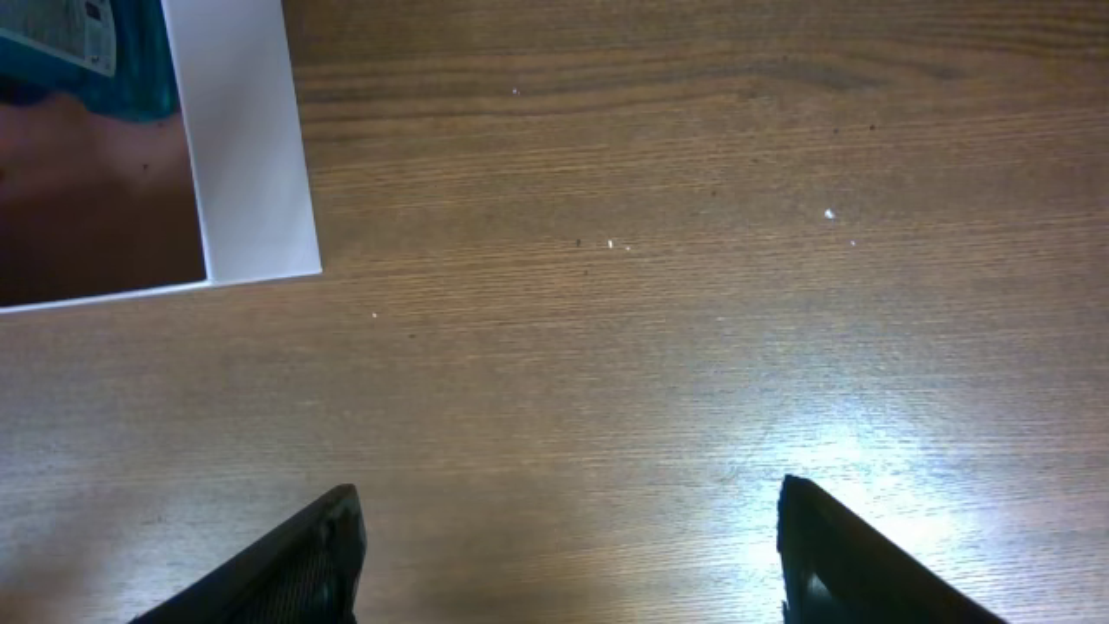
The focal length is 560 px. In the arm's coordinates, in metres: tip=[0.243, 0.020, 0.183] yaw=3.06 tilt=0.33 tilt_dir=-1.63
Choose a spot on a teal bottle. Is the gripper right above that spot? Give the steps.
Teal bottle: at (82, 45)
Going straight down, the gripper lands at: (554, 342)
Gap right in the picture ≈ -0.189 m
Gap up in the picture ≈ 0.126 m
Picture right, in the arm's axes = (cos(yaw), sin(yaw)) = (cos(3.06), sin(3.06)) = (-0.997, 0.082)
Picture up, in the arm's axes = (-sin(yaw), cos(yaw)) = (-0.082, -0.997)
Move = gap right · picture right + gap up · picture up = -0.189 · (-0.997, 0.082) + 0.126 · (-0.082, -0.997) = (0.178, -0.141) m
New position = tip + move = (0.243, 0.020) + (0.178, -0.141) = (0.421, -0.121) m
Distance to move = √(0.178² + (-0.141)²) = 0.227 m
Lined up (within 0.02 m)? 0.227 ≥ 0.02, so no
